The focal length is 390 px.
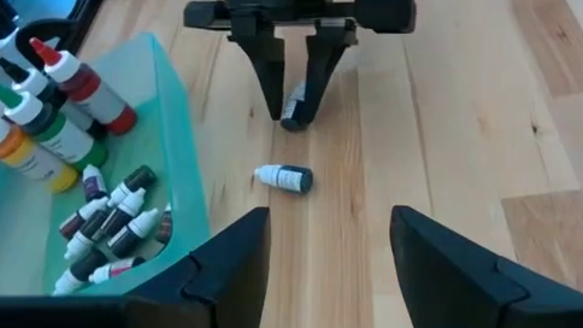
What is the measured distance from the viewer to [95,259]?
323mm

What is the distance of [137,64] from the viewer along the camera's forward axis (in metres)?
0.401

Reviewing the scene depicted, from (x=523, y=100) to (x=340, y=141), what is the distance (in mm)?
139

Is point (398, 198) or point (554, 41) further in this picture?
point (554, 41)

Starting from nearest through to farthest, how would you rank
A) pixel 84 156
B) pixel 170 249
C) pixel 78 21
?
pixel 170 249 → pixel 84 156 → pixel 78 21

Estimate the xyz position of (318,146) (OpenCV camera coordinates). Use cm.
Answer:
(2.3, -1.5, 32.5)

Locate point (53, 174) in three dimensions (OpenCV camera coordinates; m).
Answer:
(-0.234, 0.010, 0.385)

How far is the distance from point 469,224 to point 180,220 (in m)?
0.190

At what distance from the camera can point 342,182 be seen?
299mm

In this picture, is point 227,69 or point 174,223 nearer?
point 174,223

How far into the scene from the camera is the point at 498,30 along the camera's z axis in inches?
12.76

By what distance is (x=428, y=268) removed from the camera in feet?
0.269

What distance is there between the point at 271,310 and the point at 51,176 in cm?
26.8

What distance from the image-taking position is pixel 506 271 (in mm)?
68

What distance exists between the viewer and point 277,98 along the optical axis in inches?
13.05

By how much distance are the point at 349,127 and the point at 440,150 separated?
0.248 ft

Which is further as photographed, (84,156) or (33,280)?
(84,156)

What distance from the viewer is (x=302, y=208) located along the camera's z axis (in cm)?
29.9

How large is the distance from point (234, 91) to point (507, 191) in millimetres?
264

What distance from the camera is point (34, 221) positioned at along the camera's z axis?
39.2cm

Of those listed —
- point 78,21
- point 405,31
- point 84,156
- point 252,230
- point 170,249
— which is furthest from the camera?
point 78,21

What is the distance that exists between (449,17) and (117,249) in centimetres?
35.3

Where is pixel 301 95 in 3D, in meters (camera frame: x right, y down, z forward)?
(0.009, -0.059, 0.340)
